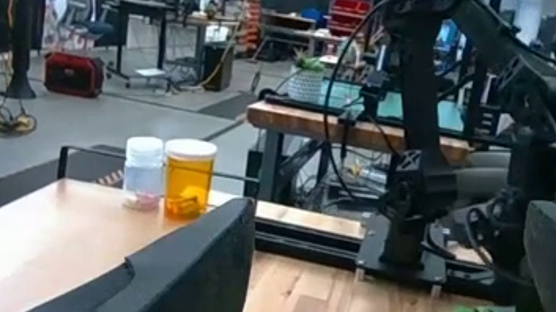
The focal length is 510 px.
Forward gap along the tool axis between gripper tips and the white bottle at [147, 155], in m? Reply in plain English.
To be level with the white bottle at [147, 155], the gripper must still advance 0.350 metres.

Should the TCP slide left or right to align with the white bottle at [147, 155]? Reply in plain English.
The lateral correction needed for the white bottle at [147, 155] is to the left.

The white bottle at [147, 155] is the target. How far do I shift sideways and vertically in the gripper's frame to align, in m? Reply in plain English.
In the gripper frame, pointing the fingers straight at the white bottle at [147, 155] calls for a shift of 0.208 metres to the left and 0.126 metres down.

